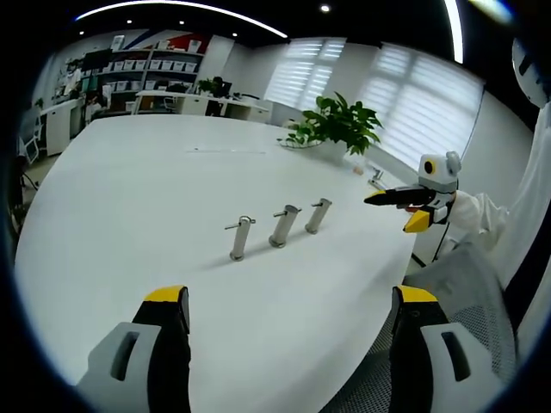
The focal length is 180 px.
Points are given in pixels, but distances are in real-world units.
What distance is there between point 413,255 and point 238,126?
8.069 feet

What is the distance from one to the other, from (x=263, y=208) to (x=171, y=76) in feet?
17.140

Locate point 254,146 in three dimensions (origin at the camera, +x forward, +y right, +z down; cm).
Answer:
(65.3, -12.4, -24.0)

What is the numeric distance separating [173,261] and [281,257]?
147 mm

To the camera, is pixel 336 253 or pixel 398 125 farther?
pixel 398 125

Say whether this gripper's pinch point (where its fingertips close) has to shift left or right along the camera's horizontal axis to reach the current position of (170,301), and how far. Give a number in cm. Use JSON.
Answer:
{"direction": "left", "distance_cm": 6.7}

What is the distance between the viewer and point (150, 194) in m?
0.247

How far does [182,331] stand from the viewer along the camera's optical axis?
0.211 feet

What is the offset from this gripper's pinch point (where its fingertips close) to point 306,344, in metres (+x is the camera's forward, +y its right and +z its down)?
(0.040, 0.017, 0.085)

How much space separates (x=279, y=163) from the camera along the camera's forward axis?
0.588m

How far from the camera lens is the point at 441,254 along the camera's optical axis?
1.280m

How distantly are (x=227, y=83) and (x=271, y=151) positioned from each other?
11.379ft

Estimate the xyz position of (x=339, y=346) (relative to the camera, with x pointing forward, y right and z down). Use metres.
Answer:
(0.162, 0.061, 0.158)

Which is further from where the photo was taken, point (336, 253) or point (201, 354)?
point (336, 253)

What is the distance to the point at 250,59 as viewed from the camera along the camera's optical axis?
12.696 ft

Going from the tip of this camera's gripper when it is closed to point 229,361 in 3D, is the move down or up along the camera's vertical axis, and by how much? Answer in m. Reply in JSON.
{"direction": "down", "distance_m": 0.080}

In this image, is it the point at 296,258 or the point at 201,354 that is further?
the point at 296,258

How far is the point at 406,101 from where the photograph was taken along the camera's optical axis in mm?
1748

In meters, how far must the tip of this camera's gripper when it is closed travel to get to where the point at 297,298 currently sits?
0.104

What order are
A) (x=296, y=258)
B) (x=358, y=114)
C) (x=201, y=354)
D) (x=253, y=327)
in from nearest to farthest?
(x=201, y=354) → (x=253, y=327) → (x=296, y=258) → (x=358, y=114)

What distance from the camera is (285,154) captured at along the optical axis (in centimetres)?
70.4

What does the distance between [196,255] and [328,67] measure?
3.541 metres

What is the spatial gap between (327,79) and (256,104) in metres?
1.619

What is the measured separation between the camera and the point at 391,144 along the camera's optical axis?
6.685ft

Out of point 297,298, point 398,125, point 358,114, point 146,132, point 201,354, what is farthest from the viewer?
point 398,125

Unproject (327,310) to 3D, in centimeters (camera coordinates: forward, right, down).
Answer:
(20.2, 5.1, 12.7)

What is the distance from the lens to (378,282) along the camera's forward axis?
0.896 feet
